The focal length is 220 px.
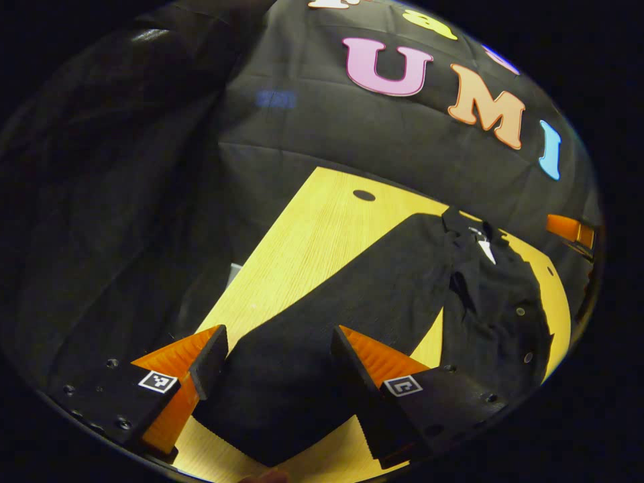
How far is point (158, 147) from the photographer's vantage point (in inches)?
12.28

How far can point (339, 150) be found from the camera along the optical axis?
0.650 meters

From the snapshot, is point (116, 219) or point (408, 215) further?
point (408, 215)

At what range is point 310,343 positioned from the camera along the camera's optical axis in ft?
0.512

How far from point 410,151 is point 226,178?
686mm

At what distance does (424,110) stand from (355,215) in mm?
523

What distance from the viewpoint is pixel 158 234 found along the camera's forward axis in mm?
411

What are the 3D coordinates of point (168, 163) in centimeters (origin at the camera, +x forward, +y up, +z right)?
(36.6, 21.5, -34.9)

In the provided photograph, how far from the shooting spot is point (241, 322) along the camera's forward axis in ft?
0.522

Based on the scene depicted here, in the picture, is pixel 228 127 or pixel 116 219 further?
pixel 228 127

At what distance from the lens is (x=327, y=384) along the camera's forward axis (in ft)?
0.414

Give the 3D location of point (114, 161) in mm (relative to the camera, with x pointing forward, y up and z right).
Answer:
(204, 166, -348)

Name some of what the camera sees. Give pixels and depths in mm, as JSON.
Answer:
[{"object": "table", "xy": [310, 235], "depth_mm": 287}]

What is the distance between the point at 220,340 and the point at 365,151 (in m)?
0.701

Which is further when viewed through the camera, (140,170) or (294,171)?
(294,171)

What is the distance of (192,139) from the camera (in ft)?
1.462

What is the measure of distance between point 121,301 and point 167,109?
0.509 meters

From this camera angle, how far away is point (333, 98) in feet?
1.760
